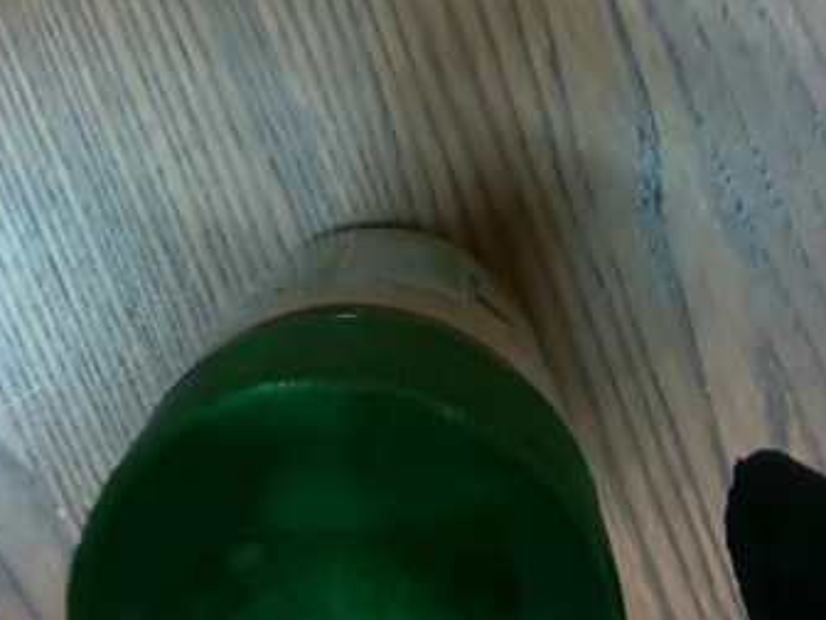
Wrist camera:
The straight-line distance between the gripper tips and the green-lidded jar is 0.8 centimetres.
